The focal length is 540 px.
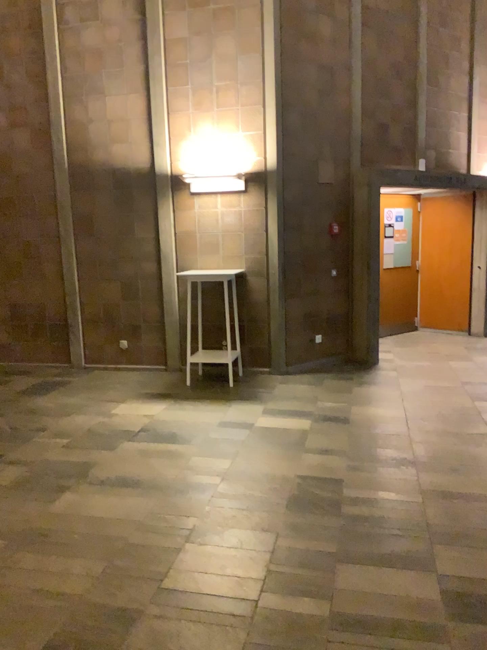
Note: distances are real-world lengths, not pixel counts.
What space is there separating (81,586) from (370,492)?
1.70 m

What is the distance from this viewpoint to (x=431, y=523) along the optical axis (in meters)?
2.86

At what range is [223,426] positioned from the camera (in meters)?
4.38

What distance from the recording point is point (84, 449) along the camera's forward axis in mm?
3967

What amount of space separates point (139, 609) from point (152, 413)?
2561mm

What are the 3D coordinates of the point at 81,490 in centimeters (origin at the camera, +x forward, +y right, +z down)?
(332, -99, 106)

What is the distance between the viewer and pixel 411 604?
7.34 feet

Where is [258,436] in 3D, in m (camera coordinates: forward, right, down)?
(4.15, 0.13, 0.91)

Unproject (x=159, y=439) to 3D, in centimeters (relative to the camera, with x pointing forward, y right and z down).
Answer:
(412, -63, 93)

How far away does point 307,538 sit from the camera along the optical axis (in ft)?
9.04

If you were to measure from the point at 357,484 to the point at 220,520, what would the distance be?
3.01 feet

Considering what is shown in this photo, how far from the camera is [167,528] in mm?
2857

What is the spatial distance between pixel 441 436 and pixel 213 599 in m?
2.41

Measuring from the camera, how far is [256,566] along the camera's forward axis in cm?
253

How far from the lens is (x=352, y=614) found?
7.16 ft

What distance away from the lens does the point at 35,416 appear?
4.78m
